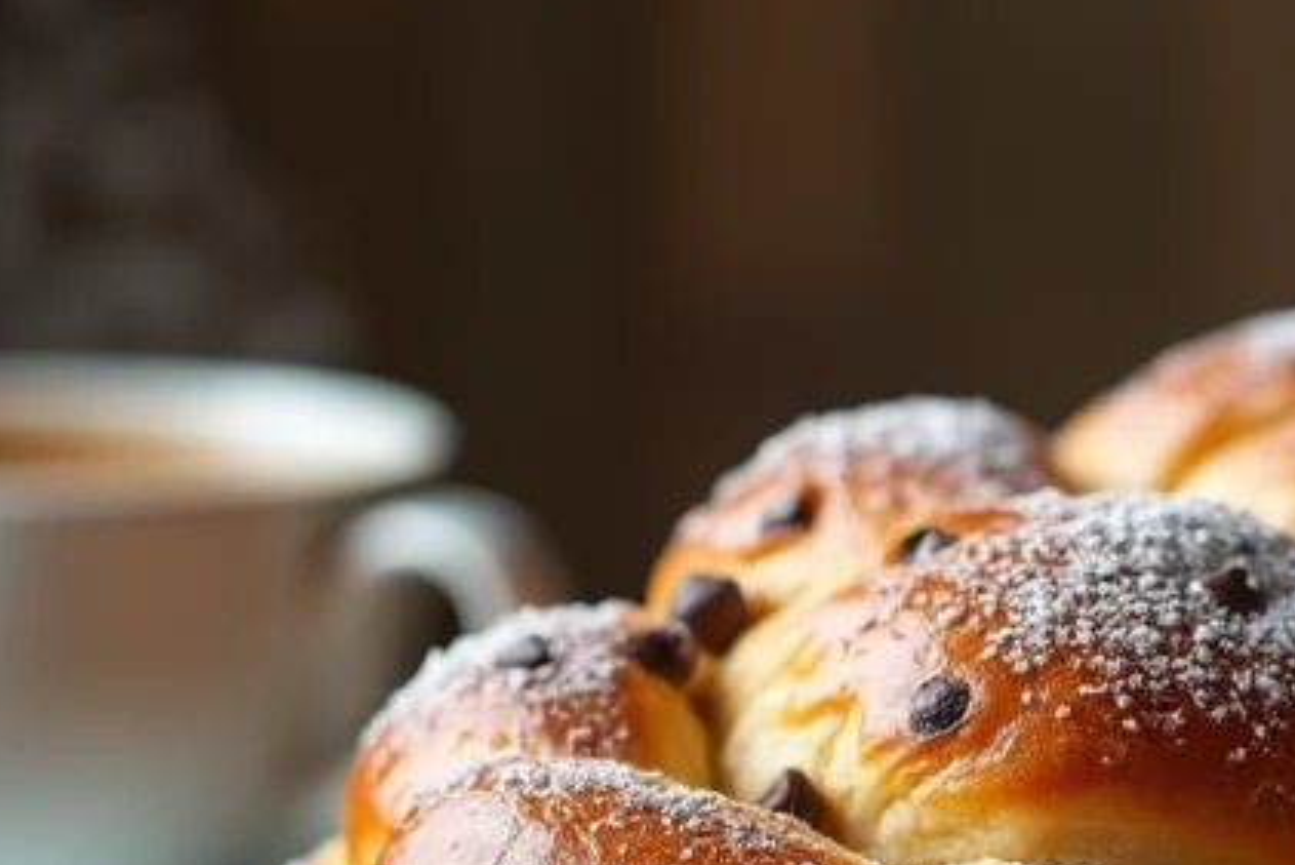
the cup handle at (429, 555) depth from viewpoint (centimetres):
70.6
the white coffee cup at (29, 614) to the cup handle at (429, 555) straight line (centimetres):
5.2
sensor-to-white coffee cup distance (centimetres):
68.4
